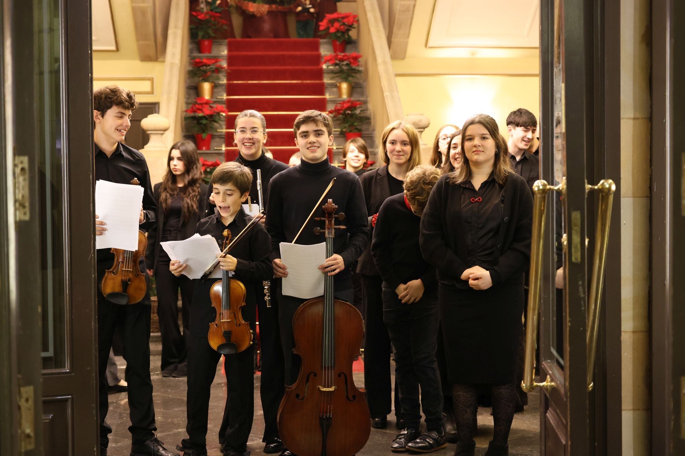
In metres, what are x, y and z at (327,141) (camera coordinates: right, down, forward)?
(-0.07, -0.39, 3.29)

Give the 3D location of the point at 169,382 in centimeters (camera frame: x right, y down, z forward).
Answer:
(-110, 98, 465)

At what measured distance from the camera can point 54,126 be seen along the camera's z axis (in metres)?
2.22

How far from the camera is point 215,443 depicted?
343 centimetres

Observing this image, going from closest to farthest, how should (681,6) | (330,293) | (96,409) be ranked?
(681,6) → (96,409) → (330,293)

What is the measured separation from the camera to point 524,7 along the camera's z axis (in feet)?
28.5

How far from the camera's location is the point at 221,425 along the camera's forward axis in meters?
3.56

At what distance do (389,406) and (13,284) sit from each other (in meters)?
2.46

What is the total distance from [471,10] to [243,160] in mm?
5939

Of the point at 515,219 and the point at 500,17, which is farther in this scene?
the point at 500,17

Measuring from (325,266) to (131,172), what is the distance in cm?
95

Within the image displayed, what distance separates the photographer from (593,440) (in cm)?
213

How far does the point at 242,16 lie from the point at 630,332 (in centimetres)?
851

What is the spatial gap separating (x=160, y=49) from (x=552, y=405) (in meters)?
7.57

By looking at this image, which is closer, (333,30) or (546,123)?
(546,123)

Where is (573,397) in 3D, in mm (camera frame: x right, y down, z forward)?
(513, 378, 1633)

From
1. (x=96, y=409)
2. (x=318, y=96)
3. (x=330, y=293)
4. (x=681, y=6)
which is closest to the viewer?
(x=681, y=6)

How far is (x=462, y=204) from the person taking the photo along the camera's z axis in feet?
9.79

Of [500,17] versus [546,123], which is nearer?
[546,123]

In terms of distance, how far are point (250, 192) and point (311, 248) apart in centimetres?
66

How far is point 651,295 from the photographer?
211 centimetres

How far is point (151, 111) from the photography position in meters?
8.65

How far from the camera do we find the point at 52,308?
7.37 ft
